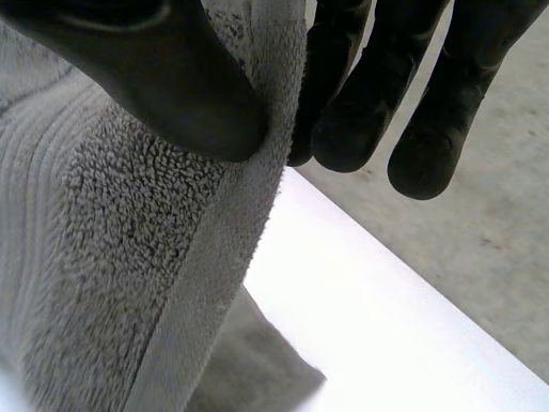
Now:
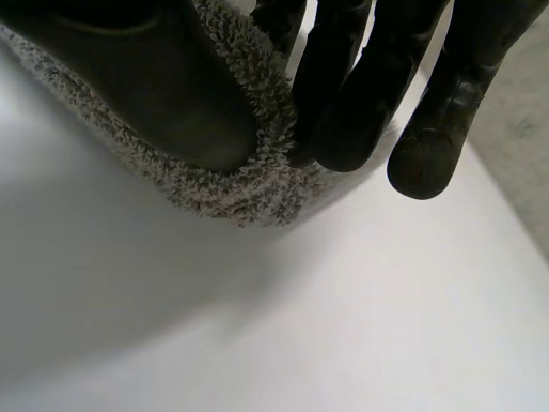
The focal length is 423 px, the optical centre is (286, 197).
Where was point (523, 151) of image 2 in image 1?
[373, 192]
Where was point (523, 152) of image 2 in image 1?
[373, 193]
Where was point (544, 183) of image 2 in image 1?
[398, 214]
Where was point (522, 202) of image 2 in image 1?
[388, 235]
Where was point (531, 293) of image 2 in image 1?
[409, 316]
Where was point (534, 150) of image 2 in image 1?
[380, 189]
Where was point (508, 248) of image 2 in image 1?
[380, 282]
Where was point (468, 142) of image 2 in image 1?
[329, 198]
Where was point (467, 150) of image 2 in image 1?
[328, 206]
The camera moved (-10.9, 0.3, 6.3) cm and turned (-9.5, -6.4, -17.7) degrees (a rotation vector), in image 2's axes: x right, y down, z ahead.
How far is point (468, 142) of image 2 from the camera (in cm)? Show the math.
In image 1: (329, 198)
Lens distortion: small
Without the rotation = (329, 198) rotated by (9.5, 6.4, 17.7) degrees = (386, 149)
Parallax in x = 386 - 468 = -82 px
Pixels from centre = 386 - 286 = 100 px
Depth = (focal length * move right - pixels from centre * move ahead) / parallax = (423 * (-10.9) - 100 * 6.3) / (-82) = (-4610.7 - 630) / (-82) = -5240.7 / (-82) = 63.9 cm
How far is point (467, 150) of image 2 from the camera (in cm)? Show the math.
In image 1: (328, 206)
Lens distortion: small
Without the rotation = (328, 206) rotated by (9.5, 6.4, 17.7) degrees = (382, 156)
Parallax in x = 382 - 467 = -85 px
Pixels from centre = 382 - 286 = 96 px
Depth = (focal length * move right - pixels from centre * move ahead) / parallax = (423 * (-10.9) - 96 * 6.3) / (-85) = (-4610.7 - 604.8) / (-85) = -5215.5 / (-85) = 61.4 cm
